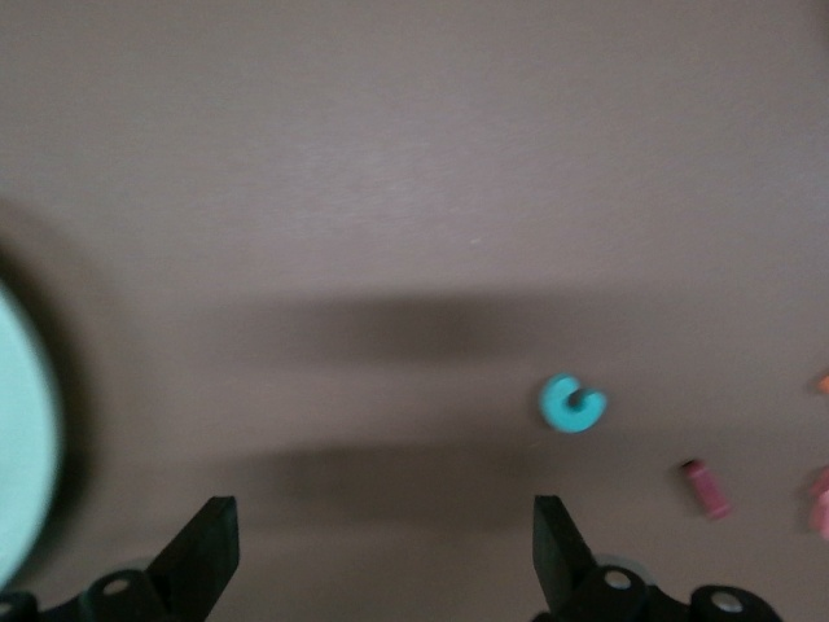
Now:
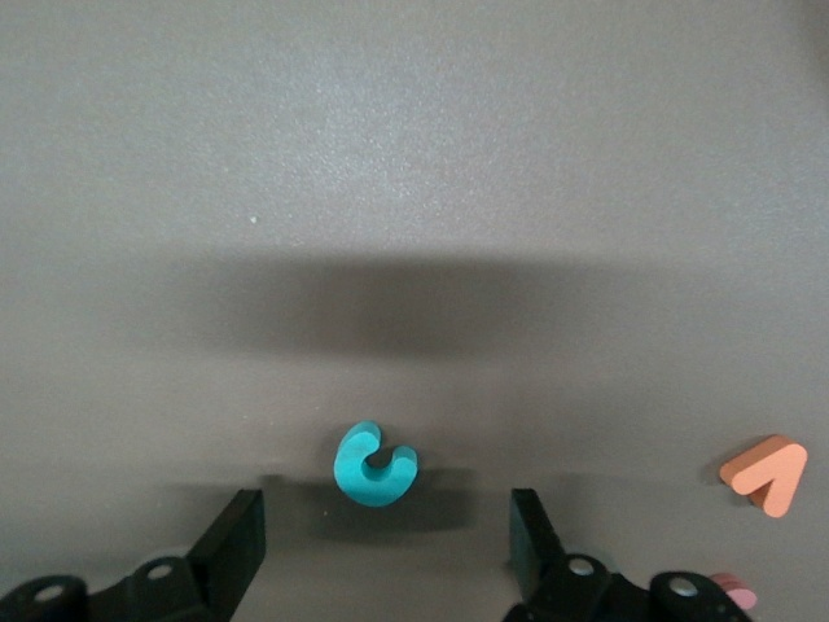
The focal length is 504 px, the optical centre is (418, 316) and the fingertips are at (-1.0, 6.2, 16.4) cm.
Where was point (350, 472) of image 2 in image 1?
[555, 407]
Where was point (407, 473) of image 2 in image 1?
[596, 407]
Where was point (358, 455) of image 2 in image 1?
[560, 396]
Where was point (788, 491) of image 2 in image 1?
out of view
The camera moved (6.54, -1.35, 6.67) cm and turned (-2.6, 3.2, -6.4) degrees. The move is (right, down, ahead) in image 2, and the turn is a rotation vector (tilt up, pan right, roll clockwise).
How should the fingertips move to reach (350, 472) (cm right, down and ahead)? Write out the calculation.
In image 1: (555, 407)
Lens distortion: small
Corrected for the turn = (555, 407) rotated by (2.6, -3.2, 6.4) degrees = (515, 395)
Parallax in x = 515 - 350 = 165 px
Pixels from centre = 515 - 418 = 97 px
Depth = (focal length × move right - pixels from centre × move ahead) / parallax = (504 × 6.54 - 97 × 6.67) / 165 = (3296.16 - 646.99) / 165 = 2649.17 / 165 = 16.1 cm
Right of the camera = (x - centre x) × depth / focal length = (350 - 418) × 16.1 / 504 = -2.2 cm
Down from the camera = (y - centre y) × depth / focal length = (472 - 316) × 16.1 / 504 = 5.0 cm
From the fingertips = (right, down, depth) - fingertips = (-2.2, 5.0, 16.1) - (-1.0, 6.2, 16.4) = (-1.2, -1.2, -0.3) cm
Would the fingertips close on that exact spot? maybe
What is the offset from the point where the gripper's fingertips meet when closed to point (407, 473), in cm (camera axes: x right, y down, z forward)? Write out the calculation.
In image 1: (596, 407)
Lens distortion: small
Corrected for the turn = (596, 407) rotated by (2.6, -3.2, 6.4) degrees = (554, 399)
Parallax in x = 554 - 407 = 147 px
Pixels from centre = 554 - 418 = 136 px
Depth = (focal length × move right - pixels from centre × move ahead) / parallax = (504 × 6.54 - 136 × 6.67) / 147 = (3296.16 - 907.12) / 147 = 2389.04 / 147 = 16.3 cm
Right of the camera = (x - centre x) × depth / focal length = (407 - 418) × 16.3 / 504 = -0.4 cm
Down from the camera = (y - centre y) × depth / focal length = (473 - 316) × 16.3 / 504 = 5.1 cm
From the fingertips = (right, down, depth) - fingertips = (-0.4, 5.1, 16.3) - (-1.0, 6.2, 16.4) = (0.6, -1.1, -0.1) cm
Would the fingertips close on that exact spot? maybe
